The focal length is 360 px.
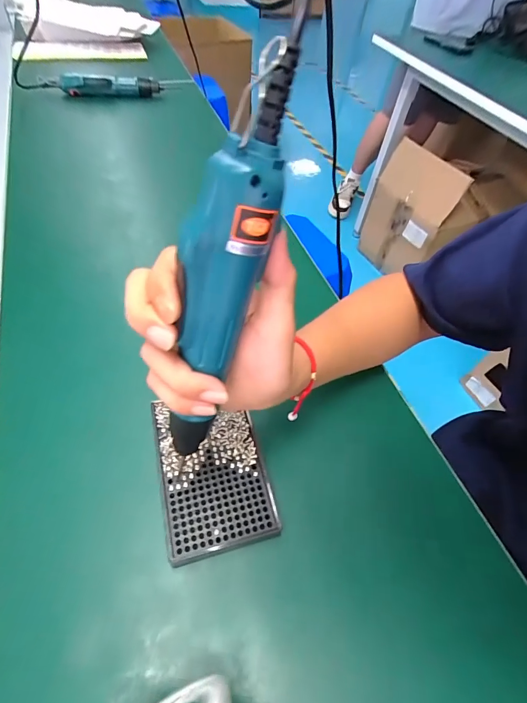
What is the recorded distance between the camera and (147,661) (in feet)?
0.842

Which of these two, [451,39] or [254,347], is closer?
[254,347]

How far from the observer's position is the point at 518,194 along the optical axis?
123.6cm

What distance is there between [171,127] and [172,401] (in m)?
0.804

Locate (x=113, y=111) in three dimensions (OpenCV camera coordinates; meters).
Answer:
(-0.326, -0.521, 0.777)

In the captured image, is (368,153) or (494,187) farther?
(368,153)

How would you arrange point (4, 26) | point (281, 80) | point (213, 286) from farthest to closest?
point (4, 26) → point (213, 286) → point (281, 80)

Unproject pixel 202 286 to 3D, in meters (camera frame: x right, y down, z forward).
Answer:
(-0.030, -0.032, 0.177)

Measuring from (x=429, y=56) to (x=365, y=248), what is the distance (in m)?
0.754

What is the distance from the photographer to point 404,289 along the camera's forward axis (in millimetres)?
352

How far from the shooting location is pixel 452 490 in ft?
1.082

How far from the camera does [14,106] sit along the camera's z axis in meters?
0.723

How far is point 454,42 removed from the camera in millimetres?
1090

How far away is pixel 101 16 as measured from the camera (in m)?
0.978

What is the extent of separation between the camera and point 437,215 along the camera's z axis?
124.3 centimetres

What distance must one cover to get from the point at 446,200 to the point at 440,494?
1.176 meters

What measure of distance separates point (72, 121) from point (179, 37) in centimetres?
96.2

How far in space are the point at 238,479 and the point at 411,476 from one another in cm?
16.4

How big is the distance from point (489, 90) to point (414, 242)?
1.512 feet

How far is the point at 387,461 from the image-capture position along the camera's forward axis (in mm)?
344

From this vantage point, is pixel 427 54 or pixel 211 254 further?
pixel 427 54

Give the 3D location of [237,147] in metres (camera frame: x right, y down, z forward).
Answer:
(-0.011, -0.085, 0.149)

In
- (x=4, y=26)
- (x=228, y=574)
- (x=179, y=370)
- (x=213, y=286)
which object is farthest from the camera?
(x=4, y=26)
